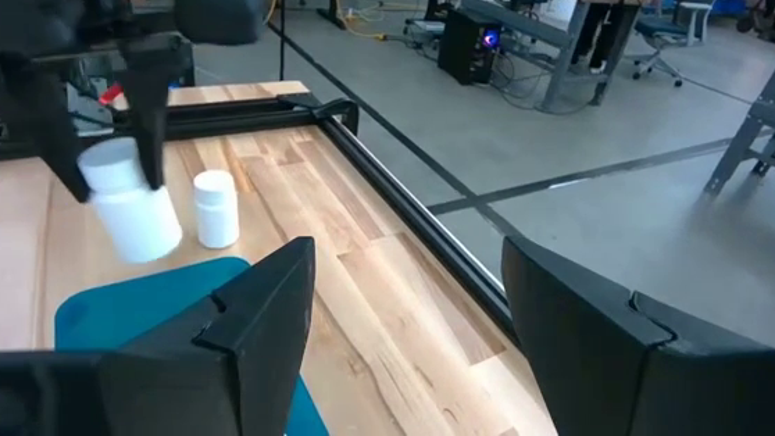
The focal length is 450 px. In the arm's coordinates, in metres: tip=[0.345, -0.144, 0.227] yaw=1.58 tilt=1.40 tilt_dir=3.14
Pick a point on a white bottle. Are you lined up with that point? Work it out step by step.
White bottle: pixel (134, 207)
Spot straight below the gripper: below the image
Error right in the image ≈ -0.145 m
Error up in the image ≈ 0.131 m
Image right, in the arm's axes = (cos(yaw), sin(yaw)) = (cos(1.58), sin(1.58)) = (-0.009, 1.000)
Image up, in the arm's axes = (-sin(yaw), cos(yaw)) = (-1.000, -0.009)
Move = error right · image right + error up · image up = -0.145 · (-0.009, 1.000) + 0.131 · (-1.000, -0.009) = (-0.130, -0.146) m
New position = tip + move = (0.345, -0.144) + (-0.130, -0.146) = (0.215, -0.290) m
Distance to move = √((-0.130)² + (-0.146)²) = 0.195 m
Lined up (within 0.02 m)? 0.195 ≥ 0.02, so no
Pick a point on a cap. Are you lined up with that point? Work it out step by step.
Cap: pixel (109, 164)
Spot straight below the gripper: below the image
Error right in the image ≈ -0.153 m
Error up in the image ≈ 0.130 m
Image right, in the arm's axes = (cos(yaw), sin(yaw)) = (cos(1.58), sin(1.58)) = (-0.009, 1.000)
Image up, in the arm's axes = (-sin(yaw), cos(yaw)) = (-1.000, -0.009)
Move = error right · image right + error up · image up = -0.153 · (-0.009, 1.000) + 0.130 · (-1.000, -0.009) = (-0.129, -0.154) m
New position = tip + move = (0.345, -0.144) + (-0.129, -0.154) = (0.216, -0.298) m
Distance to move = √((-0.129)² + (-0.154)²) = 0.201 m
Lined up (within 0.02 m)? 0.201 ≥ 0.02, so no
